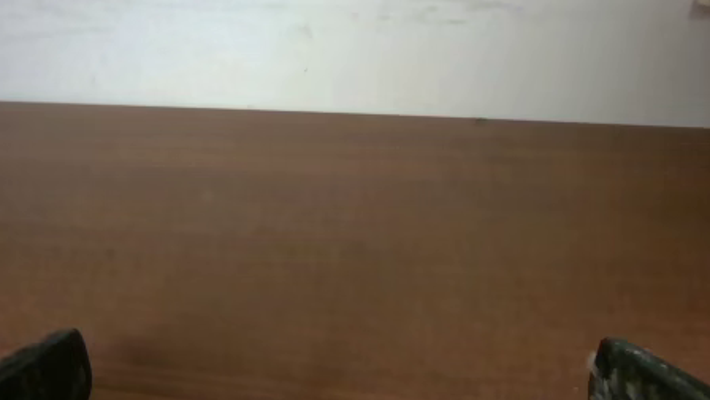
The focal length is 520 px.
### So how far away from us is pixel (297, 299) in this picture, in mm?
358 mm.

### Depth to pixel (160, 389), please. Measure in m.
0.294 m.

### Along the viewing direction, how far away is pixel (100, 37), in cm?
59.5 cm.

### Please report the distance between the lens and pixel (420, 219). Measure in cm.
44.3 cm.

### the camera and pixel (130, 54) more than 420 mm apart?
Yes.

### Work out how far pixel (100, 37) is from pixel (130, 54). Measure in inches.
1.5 in.

